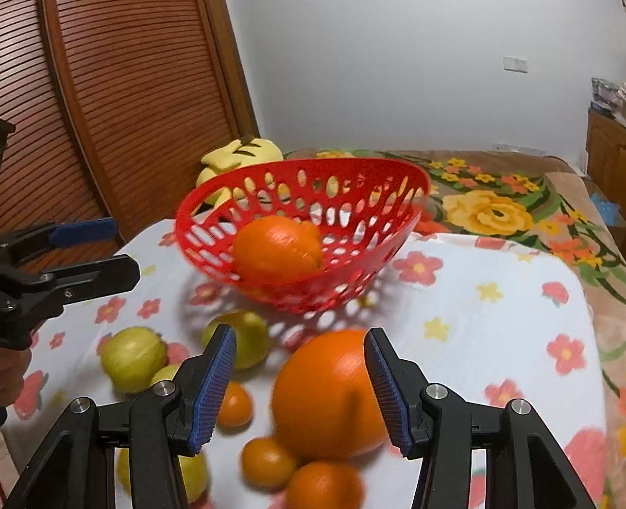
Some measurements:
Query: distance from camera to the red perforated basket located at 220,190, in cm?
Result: 37.4 cm from the camera.
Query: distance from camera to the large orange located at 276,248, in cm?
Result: 26.3 cm from the camera.
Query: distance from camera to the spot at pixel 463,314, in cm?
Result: 25.1 cm from the camera.
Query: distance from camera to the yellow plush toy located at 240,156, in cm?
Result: 111.1 cm from the camera.
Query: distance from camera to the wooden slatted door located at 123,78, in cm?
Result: 70.1 cm from the camera.
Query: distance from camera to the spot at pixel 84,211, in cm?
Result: 71.3 cm from the camera.
